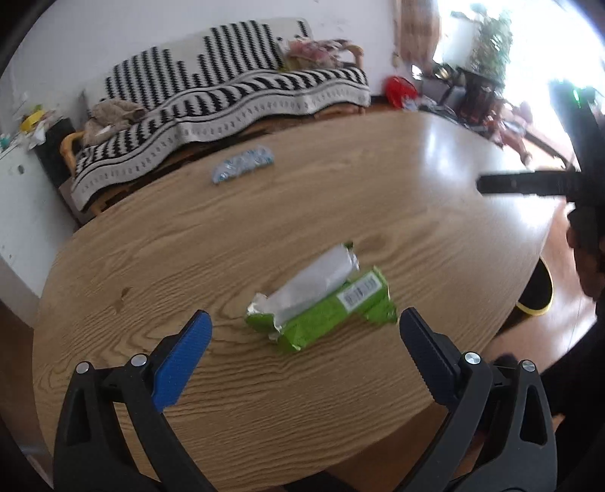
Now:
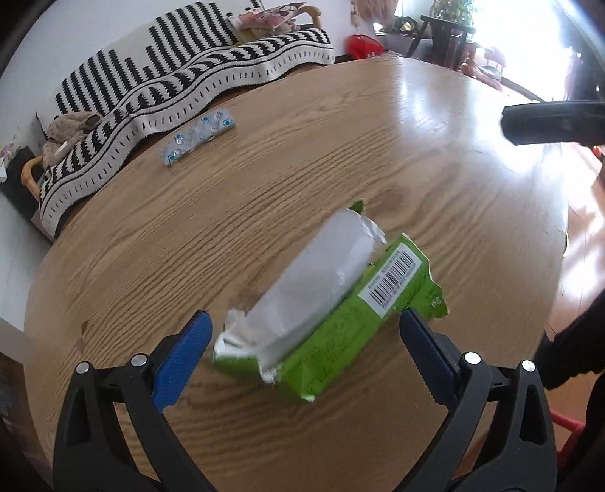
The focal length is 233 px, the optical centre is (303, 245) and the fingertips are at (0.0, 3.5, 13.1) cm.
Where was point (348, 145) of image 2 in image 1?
[359, 196]
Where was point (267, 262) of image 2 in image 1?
[284, 270]
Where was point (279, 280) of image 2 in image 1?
[291, 280]
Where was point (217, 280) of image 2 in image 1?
[248, 276]
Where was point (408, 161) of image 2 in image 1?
[400, 215]
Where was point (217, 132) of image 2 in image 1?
[259, 165]
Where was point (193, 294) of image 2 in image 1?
[229, 283]
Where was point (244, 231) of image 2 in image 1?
[271, 248]
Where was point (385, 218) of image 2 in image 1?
[368, 254]
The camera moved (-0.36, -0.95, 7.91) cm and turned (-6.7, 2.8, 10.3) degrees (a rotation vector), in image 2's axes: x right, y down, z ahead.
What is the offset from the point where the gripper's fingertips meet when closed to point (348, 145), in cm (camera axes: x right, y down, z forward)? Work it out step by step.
In image 1: (359, 196)
Lens distortion: too large to triangulate
Estimated depth ≈ 21.9 cm
Right of the camera ≈ 4.7 cm
Down from the camera ≈ -10.2 cm
From the fingertips = (right, down, depth) − fingertips = (4.7, -10.2, 21.9) − (0.0, 3.5, 13.1) = (4.7, -13.7, 8.8) cm
Would the fingertips close on that exact spot? no
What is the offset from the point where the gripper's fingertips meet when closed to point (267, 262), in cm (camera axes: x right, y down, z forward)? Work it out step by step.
In image 1: (284, 270)
Lens distortion: small
Without the rotation = (284, 270) rotated by (6.7, -2.8, -10.3) degrees = (275, 247)
Parallax in y = 247 − 262 = -15 px
Pixels from centre = 247 − 245 = 2 px
Depth = (focal length × move down − pixels from centre × move ahead) / parallax = (233 × (-0.95) − 2 × 7.91) / (-15) = (-221.35 − 15.82) / (-15) = -237.17 / (-15) = 15.8 cm
Right of the camera = (x − centre x) × depth / focal length = (267 − 303) × 15.8 / 233 = -2.4 cm
Down from the camera = (y − centre y) × depth / focal length = (262 − 245) × 15.8 / 233 = 1.2 cm
From the fingertips = (right, down, depth) − fingertips = (-2.4, 1.2, 15.8) − (0.0, 3.5, 13.1) = (-2.4, -2.3, 2.7) cm
Would the fingertips close on that exact spot? no
